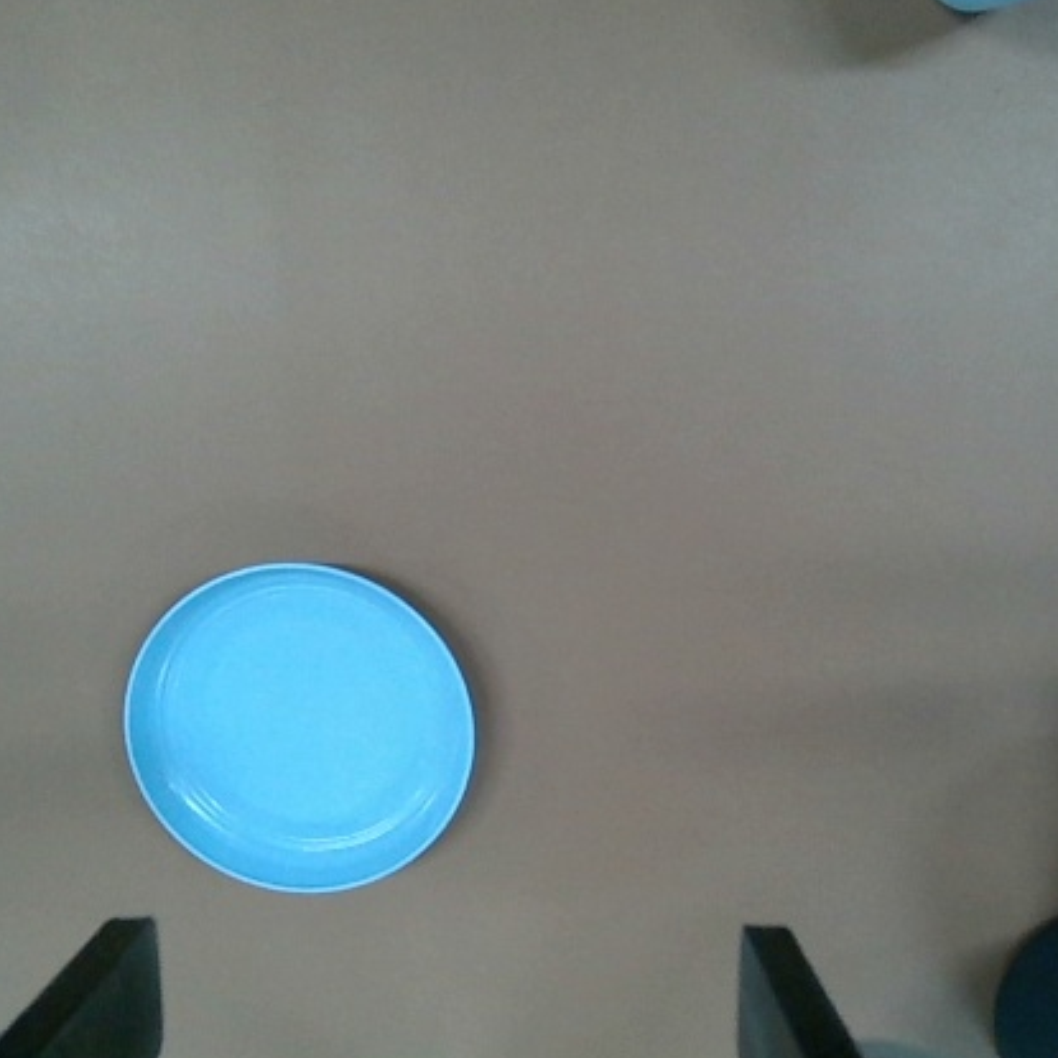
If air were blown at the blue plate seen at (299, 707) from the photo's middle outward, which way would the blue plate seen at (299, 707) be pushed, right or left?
left
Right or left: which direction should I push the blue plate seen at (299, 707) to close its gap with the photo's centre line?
right
